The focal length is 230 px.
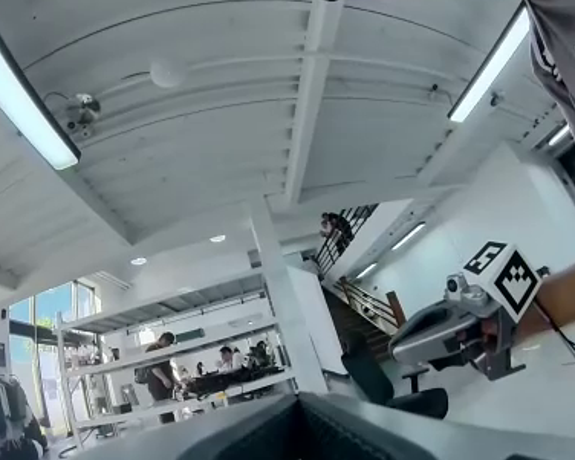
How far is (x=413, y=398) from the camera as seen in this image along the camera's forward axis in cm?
119.3

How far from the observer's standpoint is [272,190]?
2977 mm

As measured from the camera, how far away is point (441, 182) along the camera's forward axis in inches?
145.53

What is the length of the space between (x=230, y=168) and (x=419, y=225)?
4.544 metres

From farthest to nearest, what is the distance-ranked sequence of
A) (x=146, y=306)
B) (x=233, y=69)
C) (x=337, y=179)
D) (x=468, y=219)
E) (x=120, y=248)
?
(x=468, y=219) → (x=337, y=179) → (x=120, y=248) → (x=146, y=306) → (x=233, y=69)

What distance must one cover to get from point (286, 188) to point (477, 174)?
355.6 cm

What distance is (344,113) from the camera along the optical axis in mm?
2188

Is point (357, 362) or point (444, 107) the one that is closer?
point (357, 362)

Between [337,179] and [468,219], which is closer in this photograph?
[337,179]

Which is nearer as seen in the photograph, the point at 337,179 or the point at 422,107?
the point at 422,107

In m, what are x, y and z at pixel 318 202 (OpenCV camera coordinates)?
(0.420, -0.378, 3.135)

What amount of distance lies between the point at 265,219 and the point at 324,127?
4.118 feet

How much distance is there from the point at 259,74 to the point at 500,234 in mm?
4423

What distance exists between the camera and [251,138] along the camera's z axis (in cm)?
217.3

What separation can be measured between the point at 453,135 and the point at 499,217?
187.7 centimetres

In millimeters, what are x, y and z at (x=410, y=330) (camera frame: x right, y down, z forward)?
(153, 119, 241)

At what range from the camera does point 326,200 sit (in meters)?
3.167

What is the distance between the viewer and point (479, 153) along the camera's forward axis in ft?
10.384

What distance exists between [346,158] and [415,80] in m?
1.166

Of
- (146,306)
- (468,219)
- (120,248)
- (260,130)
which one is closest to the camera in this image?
(146,306)

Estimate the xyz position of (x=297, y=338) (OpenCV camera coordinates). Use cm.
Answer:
(9.9, 112.9, 221.4)

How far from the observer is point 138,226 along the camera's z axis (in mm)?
2603

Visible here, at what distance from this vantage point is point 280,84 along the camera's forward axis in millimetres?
1767
